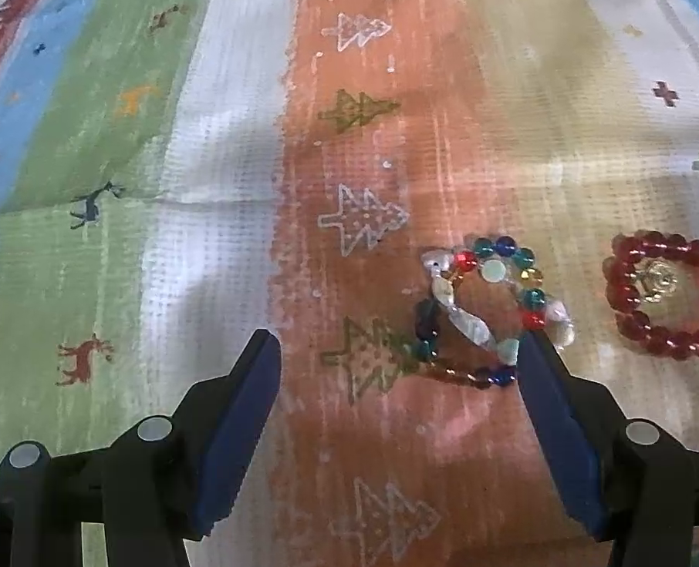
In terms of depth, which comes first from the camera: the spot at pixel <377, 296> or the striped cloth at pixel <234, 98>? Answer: the spot at pixel <377, 296>
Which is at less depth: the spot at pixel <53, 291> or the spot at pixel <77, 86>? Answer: the spot at pixel <53, 291>
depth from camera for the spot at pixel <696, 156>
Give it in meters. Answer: 0.204 meters
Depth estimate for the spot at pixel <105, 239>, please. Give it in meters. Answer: 0.218 meters
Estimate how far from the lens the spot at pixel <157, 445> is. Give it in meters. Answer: 0.075 meters
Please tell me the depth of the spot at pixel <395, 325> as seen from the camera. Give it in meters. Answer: 0.198 meters
